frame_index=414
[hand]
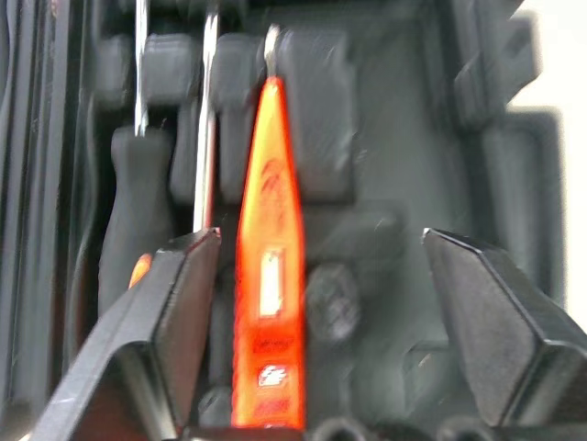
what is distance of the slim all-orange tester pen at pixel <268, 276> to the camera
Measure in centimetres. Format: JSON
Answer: {"result_cm": 10.0}
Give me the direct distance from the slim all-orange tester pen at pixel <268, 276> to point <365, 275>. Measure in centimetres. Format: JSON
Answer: {"result_cm": 3.2}
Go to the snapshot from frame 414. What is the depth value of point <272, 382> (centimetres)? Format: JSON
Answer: {"result_cm": 9.4}
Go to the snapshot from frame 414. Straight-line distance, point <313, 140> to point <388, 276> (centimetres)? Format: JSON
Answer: {"result_cm": 4.8}
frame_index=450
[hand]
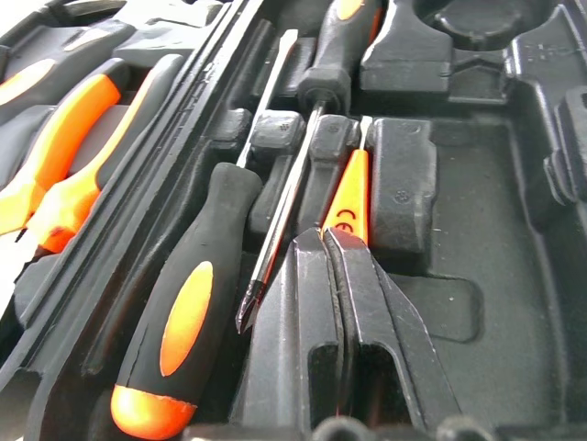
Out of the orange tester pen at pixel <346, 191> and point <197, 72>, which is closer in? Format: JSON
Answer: {"result": "orange tester pen at pixel <346, 191>"}
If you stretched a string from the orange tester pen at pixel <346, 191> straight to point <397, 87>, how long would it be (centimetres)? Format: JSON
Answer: {"result_cm": 5.7}
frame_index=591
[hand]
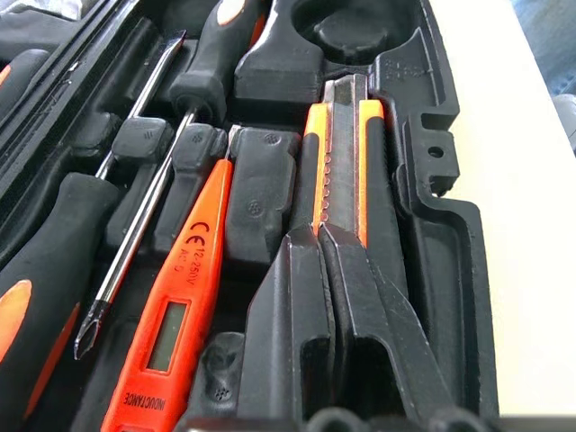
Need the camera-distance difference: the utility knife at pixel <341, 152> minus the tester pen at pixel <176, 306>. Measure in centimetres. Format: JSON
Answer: {"result_cm": 2.9}
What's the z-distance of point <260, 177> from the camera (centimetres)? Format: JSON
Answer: {"result_cm": 11.5}
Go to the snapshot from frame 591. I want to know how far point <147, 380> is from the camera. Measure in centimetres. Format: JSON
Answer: {"result_cm": 8.3}
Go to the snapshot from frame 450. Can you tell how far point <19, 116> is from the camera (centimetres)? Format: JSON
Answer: {"result_cm": 16.2}
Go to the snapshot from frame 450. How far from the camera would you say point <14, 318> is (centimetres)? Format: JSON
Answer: {"result_cm": 11.1}
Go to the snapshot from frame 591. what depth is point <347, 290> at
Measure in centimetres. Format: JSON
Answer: {"result_cm": 6.5}
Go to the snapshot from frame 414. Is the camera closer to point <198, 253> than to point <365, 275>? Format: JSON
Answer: {"result": true}
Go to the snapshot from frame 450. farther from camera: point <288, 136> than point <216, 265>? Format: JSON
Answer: {"result": true}
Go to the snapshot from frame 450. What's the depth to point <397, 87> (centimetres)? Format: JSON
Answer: {"result_cm": 14.5}
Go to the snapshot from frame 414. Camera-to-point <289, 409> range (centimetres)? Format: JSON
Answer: {"result_cm": 9.3}
